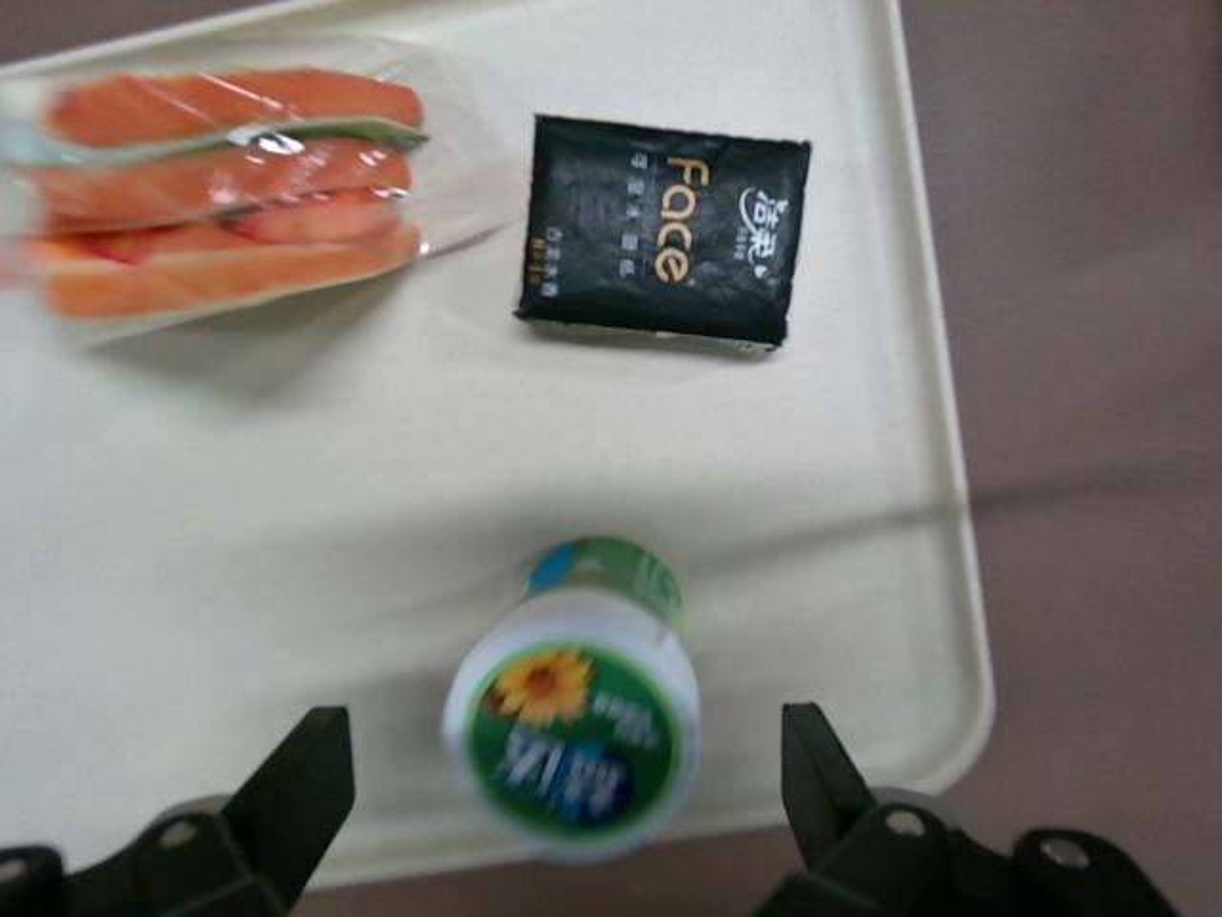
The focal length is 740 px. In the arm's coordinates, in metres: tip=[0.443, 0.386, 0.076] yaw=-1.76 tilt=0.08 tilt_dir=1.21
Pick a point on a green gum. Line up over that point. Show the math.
Green gum: pixel (575, 717)
Where the gripper would land: (573, 712)
Offset right in the picture: about 0.002 m
Offset up in the picture: about 0.001 m
Picture right, in the arm's axes = (cos(yaw), sin(yaw)) = (cos(-1.76), sin(-1.76)) = (-0.188, -0.982)
Picture up, in the arm's axes = (-sin(yaw), cos(yaw)) = (0.982, -0.188)
Move = offset right * picture right + offset up * picture up = 0.002 * (-0.188, -0.982) + 0.001 * (0.982, -0.188) = (0.001, -0.002) m
Target = tip + move = (0.443, 0.386) + (0.001, -0.002) = (0.444, 0.384) m
Length of the move = sqrt(0.001^2 + (-0.002)^2) = 0.002 m
Lined up to begin with (within 0.02 m)? 0.002 < 0.02, so yes
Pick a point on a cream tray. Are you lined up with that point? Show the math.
Cream tray: pixel (289, 497)
Where the gripper would land: (573, 712)
Offset right in the picture: about -0.102 m
Offset up in the picture: about 0.034 m
Picture right, in the arm's axes = (cos(yaw), sin(yaw)) = (cos(-1.76), sin(-1.76)) = (-0.188, -0.982)
Picture up, in the arm's axes = (-sin(yaw), cos(yaw)) = (0.982, -0.188)
Move = offset right * picture right + offset up * picture up = -0.102 * (-0.188, -0.982) + 0.034 * (0.982, -0.188) = (0.053, 0.094) m
Target = tip + move = (0.443, 0.386) + (0.053, 0.094) = (0.496, 0.480) m
Length of the move = sqrt(0.053^2 + 0.094^2) = 0.108 m
Lined up (within 0.02 m)? 0.108 >= 0.02, so no
